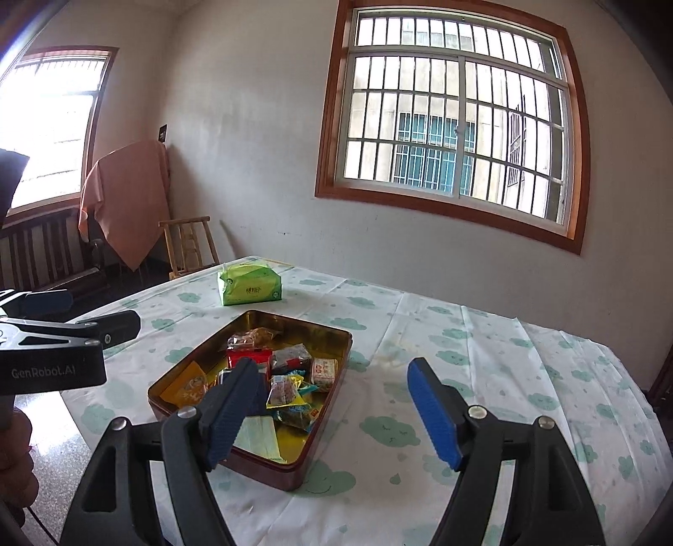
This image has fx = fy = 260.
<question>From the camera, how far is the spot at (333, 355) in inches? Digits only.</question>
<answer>15.4</answer>
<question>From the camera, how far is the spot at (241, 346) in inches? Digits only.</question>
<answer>12.6</answer>
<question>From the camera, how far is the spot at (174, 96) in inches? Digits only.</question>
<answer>64.6</answer>
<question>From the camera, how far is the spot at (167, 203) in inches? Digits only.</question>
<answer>75.5</answer>
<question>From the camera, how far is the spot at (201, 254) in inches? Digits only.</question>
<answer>70.2</answer>
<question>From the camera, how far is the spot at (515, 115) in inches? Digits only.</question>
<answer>37.8</answer>
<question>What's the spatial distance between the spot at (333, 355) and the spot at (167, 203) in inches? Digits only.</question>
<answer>91.4</answer>
